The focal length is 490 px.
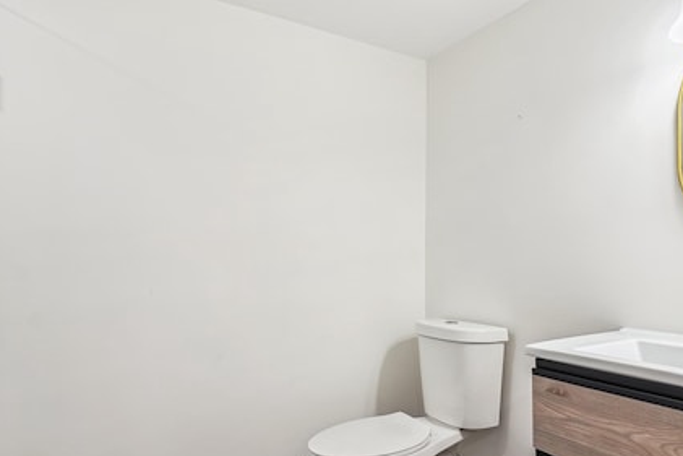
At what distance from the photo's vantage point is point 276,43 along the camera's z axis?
2219 millimetres

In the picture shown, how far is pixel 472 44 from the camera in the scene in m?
2.27

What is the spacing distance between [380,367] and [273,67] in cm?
146

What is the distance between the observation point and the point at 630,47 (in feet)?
5.23

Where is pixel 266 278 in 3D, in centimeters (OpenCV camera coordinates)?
(-31, 22, 213)

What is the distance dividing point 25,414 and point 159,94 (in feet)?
3.97

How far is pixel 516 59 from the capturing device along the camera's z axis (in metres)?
2.04

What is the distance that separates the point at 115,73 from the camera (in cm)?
191

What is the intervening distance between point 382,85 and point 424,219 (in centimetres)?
70

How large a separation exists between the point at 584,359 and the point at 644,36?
1.09 metres

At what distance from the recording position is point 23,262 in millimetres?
1728

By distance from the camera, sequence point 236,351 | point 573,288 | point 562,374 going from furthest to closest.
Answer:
point 236,351
point 573,288
point 562,374

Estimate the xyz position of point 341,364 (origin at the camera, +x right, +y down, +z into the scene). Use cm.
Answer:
(1, 64, 227)

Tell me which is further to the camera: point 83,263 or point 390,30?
point 390,30

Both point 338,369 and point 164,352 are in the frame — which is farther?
point 338,369

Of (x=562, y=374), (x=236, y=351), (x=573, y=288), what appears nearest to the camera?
(x=562, y=374)

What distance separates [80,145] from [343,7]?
3.79 ft

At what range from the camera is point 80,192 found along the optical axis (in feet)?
5.99

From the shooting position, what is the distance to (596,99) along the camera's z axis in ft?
5.57

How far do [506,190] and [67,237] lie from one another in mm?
1673

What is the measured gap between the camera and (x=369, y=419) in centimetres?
201

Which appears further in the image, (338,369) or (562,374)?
(338,369)

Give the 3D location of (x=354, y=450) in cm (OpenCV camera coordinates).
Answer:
(5, 79, 170)
